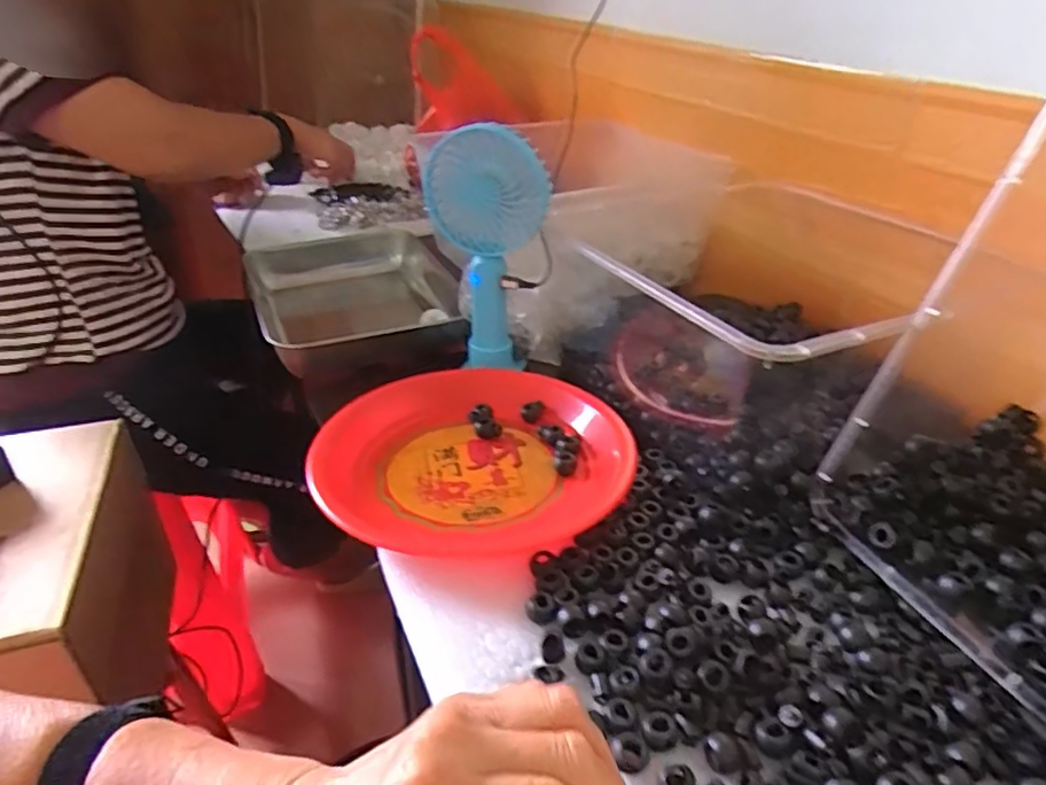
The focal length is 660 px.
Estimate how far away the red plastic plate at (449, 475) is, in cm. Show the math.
Opposite edges: (306, 465), (638, 465)
True size ~ 25.1 cm
Size in the image = 638 - 306 = 332 px
Distance from the camera = focal length * true size / size in the image = 660 * 25.1 / 332 = 49.9 cm
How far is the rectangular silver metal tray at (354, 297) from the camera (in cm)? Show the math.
Opposite edges: (254, 306), (450, 273)
True size ~ 24.4 cm
Size in the image = sqrt((450 - 254)**2 + (306 - 273)**2) = 199 px
Distance from the camera = focal length * true size / size in the image = 660 * 24.4 / 199 = 80.9 cm
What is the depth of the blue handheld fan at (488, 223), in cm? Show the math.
Opposite edges: (460, 127), (521, 368)
True size ~ 21.5 cm
Size in the image = sqrt((521 - 460)**2 + (368 - 127)**2) = 249 px
Distance from the camera = focal length * true size / size in the image = 660 * 21.5 / 249 = 57.0 cm
